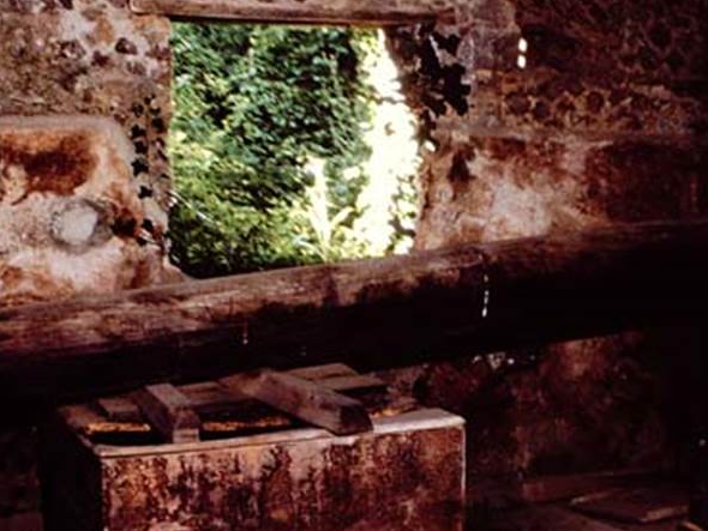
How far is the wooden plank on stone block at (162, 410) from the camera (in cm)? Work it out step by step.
Edges: (150, 385), (190, 442)
Physical size ~ 19.7 cm
Size in the image = sqrt((190 - 150)**2 + (442 - 385)**2) = 70 px
Focal length ~ 1060 px
Depth = focal length * physical size / size in the image = 1060 * 19.7 / 70 = 298.3 cm
